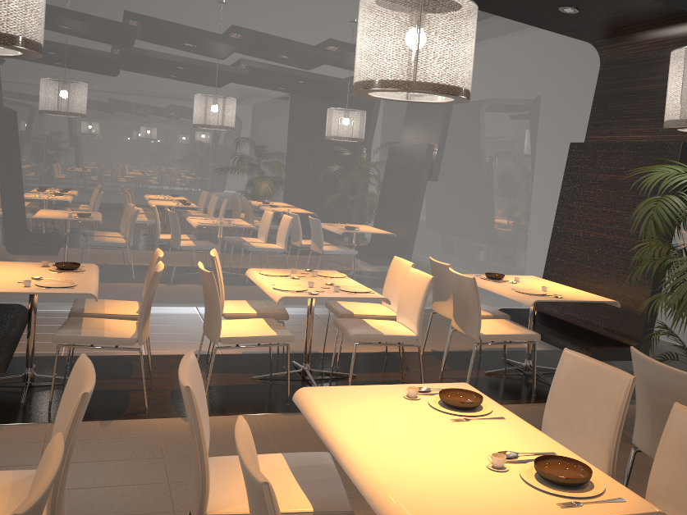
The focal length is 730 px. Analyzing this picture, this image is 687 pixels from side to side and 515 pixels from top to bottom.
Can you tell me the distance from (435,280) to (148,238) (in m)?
2.91

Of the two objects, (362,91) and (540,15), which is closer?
(362,91)

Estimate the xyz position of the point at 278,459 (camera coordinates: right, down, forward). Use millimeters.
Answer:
(-245, 763, 2816)

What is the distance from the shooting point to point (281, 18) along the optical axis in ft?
23.8

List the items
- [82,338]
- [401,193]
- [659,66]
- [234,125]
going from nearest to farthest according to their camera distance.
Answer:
[82,338] → [659,66] → [234,125] → [401,193]

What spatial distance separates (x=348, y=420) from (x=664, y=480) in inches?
42.6

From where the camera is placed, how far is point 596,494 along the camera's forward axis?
6.85 ft

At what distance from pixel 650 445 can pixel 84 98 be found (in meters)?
5.70

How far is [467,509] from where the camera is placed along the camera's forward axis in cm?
196

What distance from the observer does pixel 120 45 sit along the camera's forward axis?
6834 mm

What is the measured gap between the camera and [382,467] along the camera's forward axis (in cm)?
218

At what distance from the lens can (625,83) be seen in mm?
6310

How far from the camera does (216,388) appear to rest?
5090mm

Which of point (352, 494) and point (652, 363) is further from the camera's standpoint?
point (352, 494)

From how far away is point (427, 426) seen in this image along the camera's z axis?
2.55 meters

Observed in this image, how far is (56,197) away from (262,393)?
10.5 feet

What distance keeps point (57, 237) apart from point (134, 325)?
2.62 meters

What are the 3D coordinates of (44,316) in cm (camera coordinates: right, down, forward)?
(-274, 54, 676)

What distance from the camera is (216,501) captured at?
8.10ft

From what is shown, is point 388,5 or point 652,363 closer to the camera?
point 652,363

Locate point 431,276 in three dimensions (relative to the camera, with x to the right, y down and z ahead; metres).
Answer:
(0.62, 0.13, 5.11)

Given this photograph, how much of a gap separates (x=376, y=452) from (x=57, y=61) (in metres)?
5.73

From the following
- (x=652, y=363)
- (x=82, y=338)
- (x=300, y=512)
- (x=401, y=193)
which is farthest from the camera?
(x=401, y=193)
